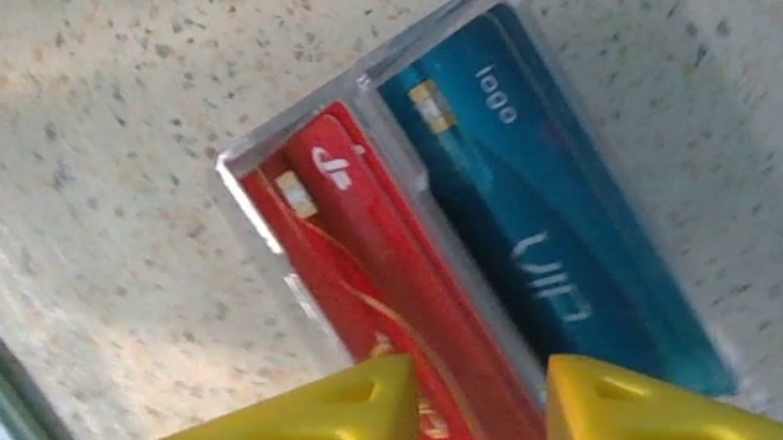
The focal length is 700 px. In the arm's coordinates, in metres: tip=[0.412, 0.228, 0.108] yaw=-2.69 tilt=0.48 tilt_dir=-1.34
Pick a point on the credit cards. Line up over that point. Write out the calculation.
Credit cards: at (488, 231)
Spot straight below the gripper: (457, 310)
Error right in the image ≈ 0.006 m
Error up in the image ≈ 0.016 m
Image right, in the arm's axes = (cos(yaw), sin(yaw)) = (cos(-2.69), sin(-2.69)) = (-0.900, -0.436)
Image up, in the arm's axes = (-sin(yaw), cos(yaw)) = (0.436, -0.900)
Move = error right × image right + error up × image up = 0.006 × (-0.900, -0.436) + 0.016 × (0.436, -0.900) = (0.002, -0.017) m
New position = tip + move = (0.412, 0.228) + (0.002, -0.017) = (0.414, 0.211) m
Distance to move = √(0.002² + (-0.017)²) = 0.017 m
Lined up before moving (within 0.02 m)? 0.017 < 0.02, so yes
